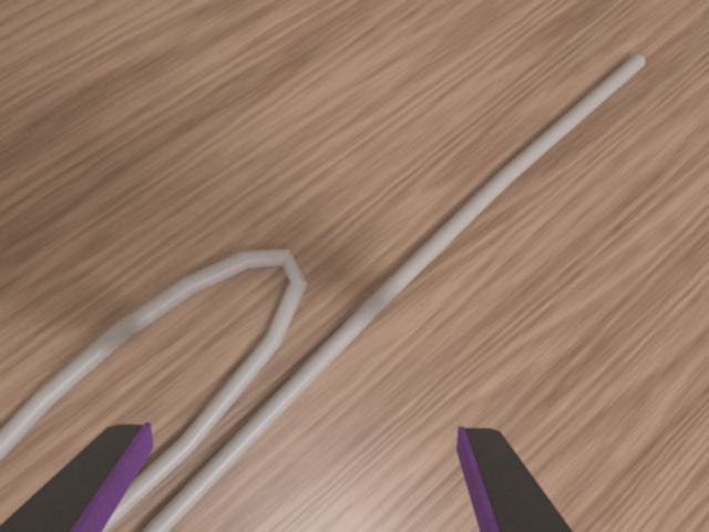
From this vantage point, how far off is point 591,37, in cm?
about 17.5 centimeters
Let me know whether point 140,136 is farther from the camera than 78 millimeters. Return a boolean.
true
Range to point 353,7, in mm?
about 158 millimeters
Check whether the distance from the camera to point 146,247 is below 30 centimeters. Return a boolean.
true
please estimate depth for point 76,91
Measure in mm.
about 139 millimeters
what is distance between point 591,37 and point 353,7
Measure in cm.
about 8.2 centimeters
